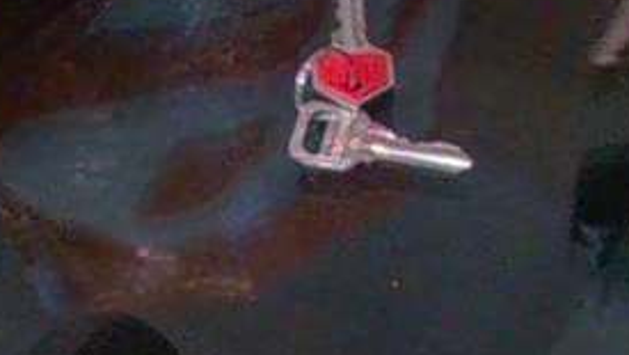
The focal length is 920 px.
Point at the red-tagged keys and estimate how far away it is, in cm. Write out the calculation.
Pixel: (357, 111)
Endpoints: (289, 141), (395, 77)
Apparent span = √((395 - 289)² + (141 - 77)²) = 124 px
True span ≈ 3.4 cm
Distance = focal length · true span / apparent span = 920 · 3.4 / 124 = 25.2 cm
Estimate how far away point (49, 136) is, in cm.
24.8
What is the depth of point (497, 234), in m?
0.23
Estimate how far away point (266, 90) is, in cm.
25.1
